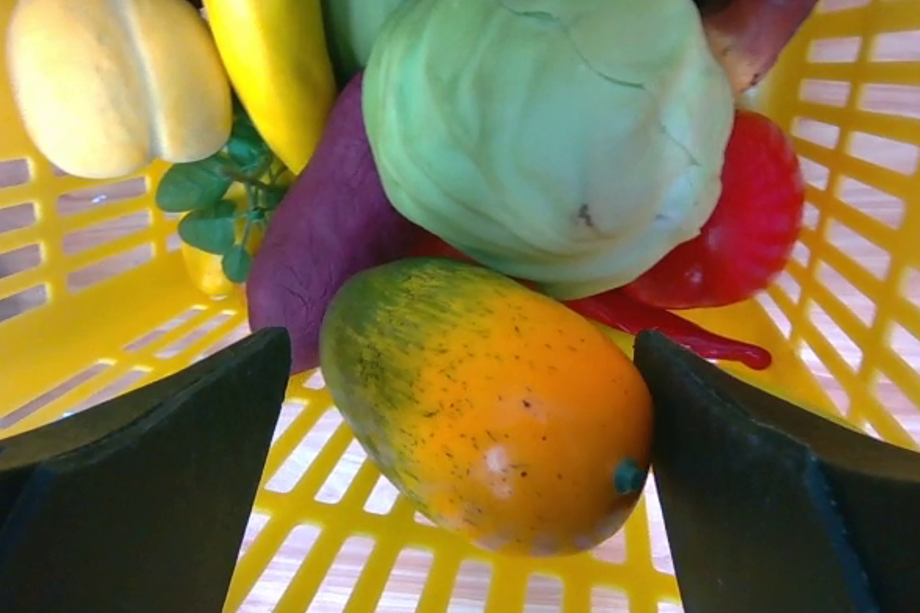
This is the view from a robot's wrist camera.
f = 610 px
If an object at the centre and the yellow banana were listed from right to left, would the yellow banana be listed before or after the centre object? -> after
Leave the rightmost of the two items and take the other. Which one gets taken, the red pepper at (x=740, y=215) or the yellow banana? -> the yellow banana
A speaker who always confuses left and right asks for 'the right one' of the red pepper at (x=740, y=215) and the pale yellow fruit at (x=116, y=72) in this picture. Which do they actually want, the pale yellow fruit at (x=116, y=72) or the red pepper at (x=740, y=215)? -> the pale yellow fruit
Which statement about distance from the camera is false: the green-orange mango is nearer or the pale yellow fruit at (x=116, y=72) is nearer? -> the pale yellow fruit is nearer
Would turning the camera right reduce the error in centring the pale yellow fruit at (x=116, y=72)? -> no
